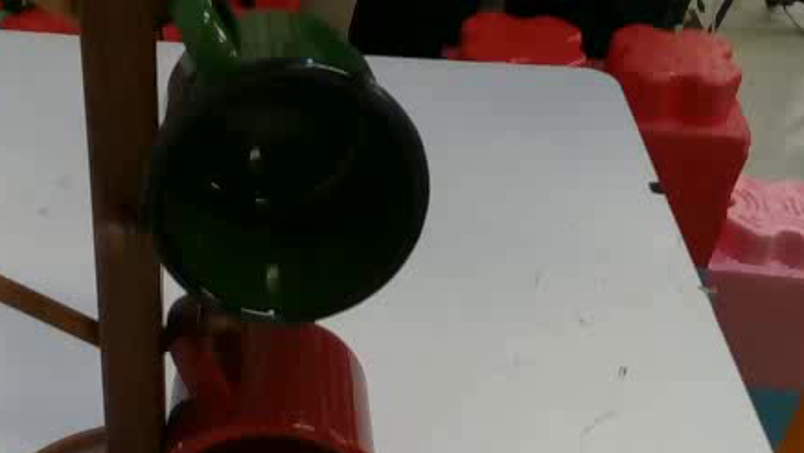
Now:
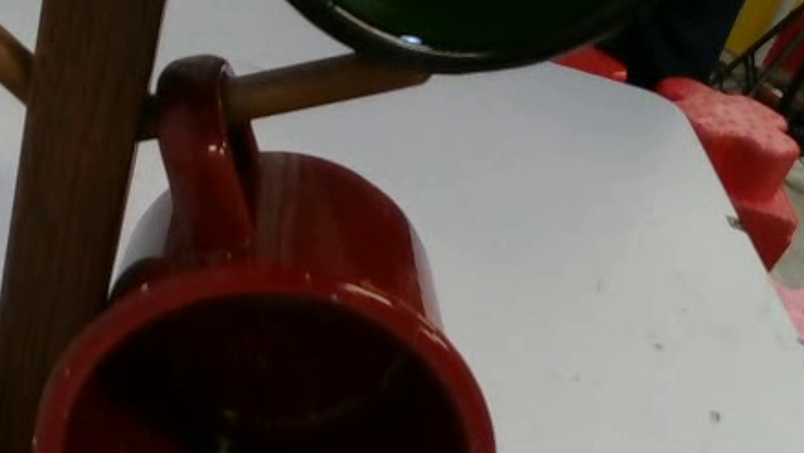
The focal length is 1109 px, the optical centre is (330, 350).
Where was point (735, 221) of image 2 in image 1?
[656, 186]
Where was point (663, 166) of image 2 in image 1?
[595, 146]
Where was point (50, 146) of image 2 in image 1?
[116, 371]
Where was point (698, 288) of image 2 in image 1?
[618, 260]
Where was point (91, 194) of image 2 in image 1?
[142, 389]
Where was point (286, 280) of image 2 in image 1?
[253, 425]
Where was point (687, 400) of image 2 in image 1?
[601, 363]
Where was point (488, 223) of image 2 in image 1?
[446, 243]
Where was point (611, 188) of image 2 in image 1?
[549, 181]
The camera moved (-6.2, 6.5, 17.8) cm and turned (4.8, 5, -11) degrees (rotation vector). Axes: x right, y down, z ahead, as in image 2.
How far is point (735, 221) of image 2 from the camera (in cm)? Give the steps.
Match in image 1: (656, 186)
Lens distortion: small
Corrected for the turn = (656, 186) rotated by (-4.8, -5, 11) degrees = (568, 336)
Disparity in x = 568 − 735 = -167 px
Pixels from centre = 568 − 330 = 238 px
Depth = (focal length × move right − pixels from centre × move ahead) ÷ disparity = (1109 × (-6.2) − 238 × 17.8) ÷ (-167) = (-6875.8 − 4236.4) ÷ (-167) = -11112.2 ÷ (-167) = 66.5 cm
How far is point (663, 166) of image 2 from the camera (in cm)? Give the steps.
Match in image 1: (595, 146)
Lens distortion: small
Corrected for the turn = (595, 146) rotated by (-4.8, -5, 11) degrees = (517, 287)
Disparity in x = 517 − 663 = -146 px
Pixels from centre = 517 − 330 = 187 px
Depth = (focal length × move right − pixels from centre × move ahead) ÷ disparity = (1109 × (-6.2) − 187 × 17.8) ÷ (-146) = (-6875.8 − 3328.6) ÷ (-146) = -10204.4 ÷ (-146) = 69.9 cm
